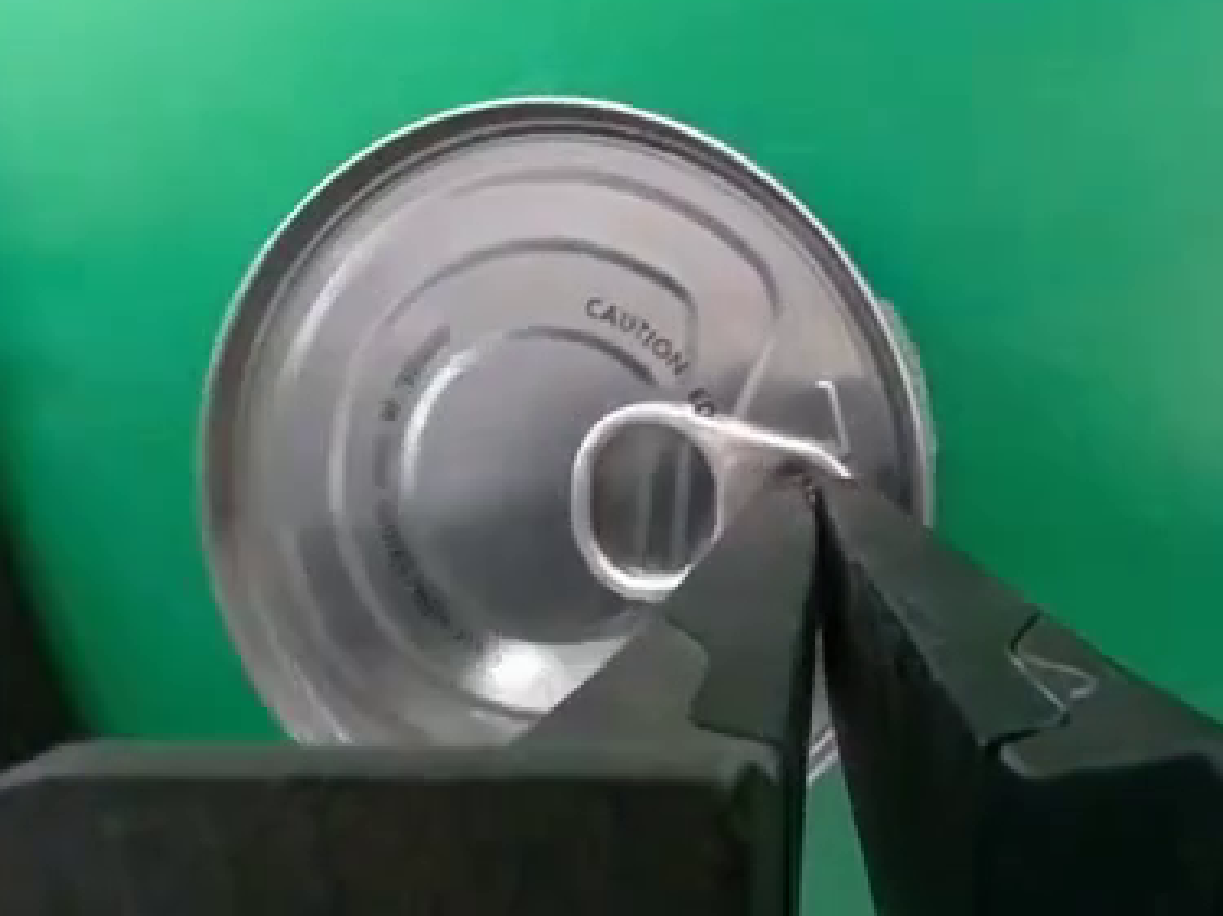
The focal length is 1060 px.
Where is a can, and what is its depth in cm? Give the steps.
Position in the image: (549, 265)
Edges: (209, 562), (831, 239)
Size in pixels = √((831 − 209)² + (562 − 239)²) = 701 px
Real size ≈ 7.9 cm
Depth = focal length × real size ÷ size in pixels = 1060 × 7.9 ÷ 701 = 11.9 cm
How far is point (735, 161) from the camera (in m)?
0.106
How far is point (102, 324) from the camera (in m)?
0.172
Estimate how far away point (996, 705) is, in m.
0.062
